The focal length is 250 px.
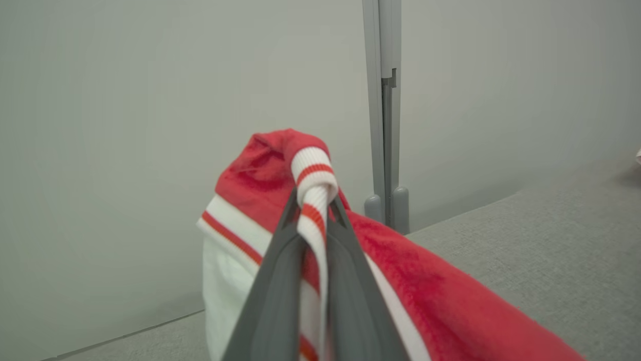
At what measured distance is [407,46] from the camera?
0.43 m

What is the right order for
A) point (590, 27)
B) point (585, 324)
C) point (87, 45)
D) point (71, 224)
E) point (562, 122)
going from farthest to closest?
1. point (562, 122)
2. point (590, 27)
3. point (71, 224)
4. point (87, 45)
5. point (585, 324)

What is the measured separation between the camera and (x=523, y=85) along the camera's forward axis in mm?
533

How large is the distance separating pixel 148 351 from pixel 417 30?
0.56 meters

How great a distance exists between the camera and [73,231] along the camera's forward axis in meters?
0.41

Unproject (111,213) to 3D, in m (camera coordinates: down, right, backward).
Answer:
(0.057, -0.355, -0.419)

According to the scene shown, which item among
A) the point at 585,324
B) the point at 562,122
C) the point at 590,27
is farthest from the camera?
the point at 562,122

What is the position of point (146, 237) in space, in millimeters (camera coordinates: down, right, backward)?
(105, -318, -454)

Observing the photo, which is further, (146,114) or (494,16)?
(494,16)

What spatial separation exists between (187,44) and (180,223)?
0.30 meters

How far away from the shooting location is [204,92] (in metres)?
0.38

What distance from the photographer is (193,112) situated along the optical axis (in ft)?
1.27

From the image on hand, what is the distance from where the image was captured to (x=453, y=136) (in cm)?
54.4

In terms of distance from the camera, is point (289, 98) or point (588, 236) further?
point (289, 98)

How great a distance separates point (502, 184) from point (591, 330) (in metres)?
0.58

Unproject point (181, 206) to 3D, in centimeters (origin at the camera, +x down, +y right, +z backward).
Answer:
(4.6, -24.8, -44.6)

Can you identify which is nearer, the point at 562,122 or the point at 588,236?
the point at 588,236

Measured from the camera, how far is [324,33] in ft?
1.27

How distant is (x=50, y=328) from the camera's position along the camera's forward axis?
48.4cm

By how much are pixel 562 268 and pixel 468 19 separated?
1.418 feet

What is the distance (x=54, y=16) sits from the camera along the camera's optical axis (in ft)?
0.95

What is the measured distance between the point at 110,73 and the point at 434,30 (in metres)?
0.52

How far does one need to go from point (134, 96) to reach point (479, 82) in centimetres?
61.6
